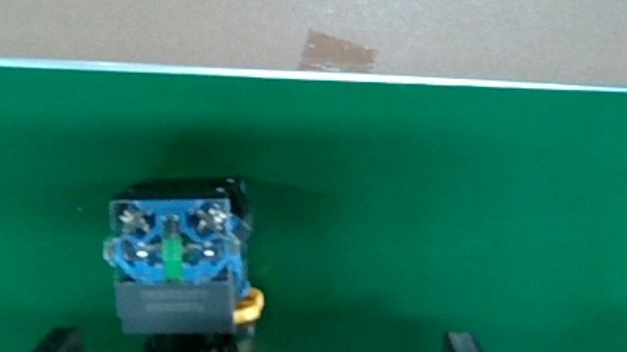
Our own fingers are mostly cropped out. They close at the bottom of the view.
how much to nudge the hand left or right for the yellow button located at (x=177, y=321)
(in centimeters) left 2.4 cm
